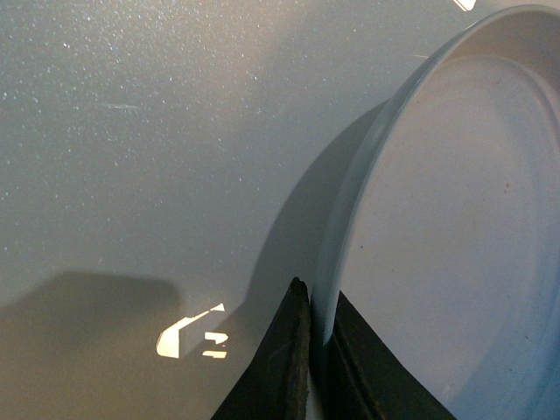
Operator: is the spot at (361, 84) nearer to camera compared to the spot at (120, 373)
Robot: nope
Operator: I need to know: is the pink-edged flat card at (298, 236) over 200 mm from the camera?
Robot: not in view
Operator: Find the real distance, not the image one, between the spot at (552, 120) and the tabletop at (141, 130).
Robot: 176 mm
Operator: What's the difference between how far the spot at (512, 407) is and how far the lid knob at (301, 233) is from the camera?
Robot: no lid knob visible
